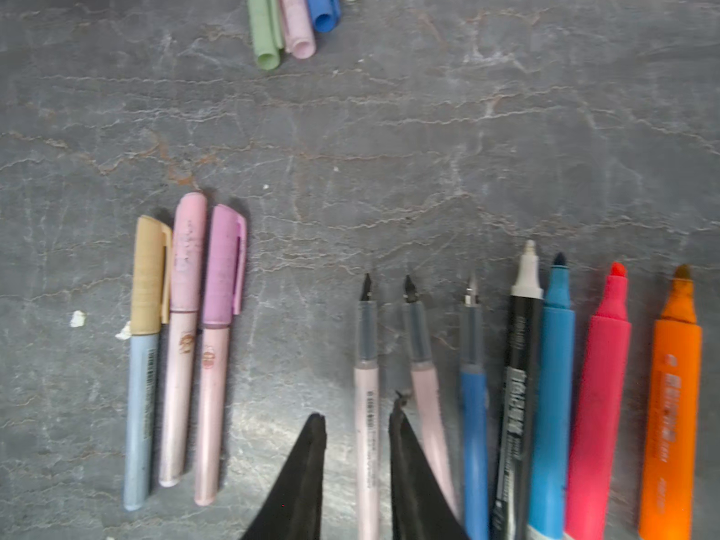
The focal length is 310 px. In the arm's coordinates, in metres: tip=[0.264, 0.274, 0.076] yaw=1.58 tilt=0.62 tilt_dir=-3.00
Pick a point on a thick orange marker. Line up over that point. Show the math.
Thick orange marker: pixel (671, 419)
Where the gripper would land: (362, 390)
Offset right in the picture ≈ 0.137 m
Offset up in the picture ≈ -0.008 m
Picture right, in the arm's axes = (cos(yaw), sin(yaw)) = (cos(1.58), sin(1.58)) = (-0.009, 1.000)
Picture up, in the arm's axes = (-sin(yaw), cos(yaw)) = (-1.000, -0.009)
Move = offset right * picture right + offset up * picture up = 0.137 * (-0.009, 1.000) + (-0.008) * (-1.000, -0.009) = (0.007, 0.137) m
Target = tip + move = (0.264, 0.274) + (0.007, 0.137) = (0.271, 0.411) m
Distance to move = sqrt(0.007^2 + 0.137^2) = 0.137 m
Lined up before moving (within 0.02 m)? 0.137 >= 0.02, so no
